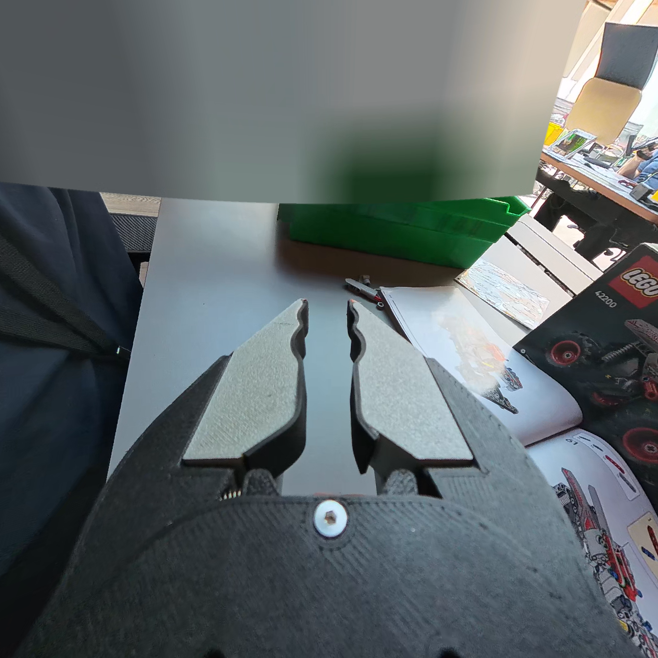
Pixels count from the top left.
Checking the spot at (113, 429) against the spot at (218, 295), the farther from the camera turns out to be the spot at (218, 295).
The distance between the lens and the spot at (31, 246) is 16 centimetres.
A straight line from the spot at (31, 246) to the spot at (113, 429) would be 12 centimetres long.
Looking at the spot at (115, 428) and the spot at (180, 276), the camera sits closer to the spot at (115, 428).
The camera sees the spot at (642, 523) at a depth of 21 centimetres.
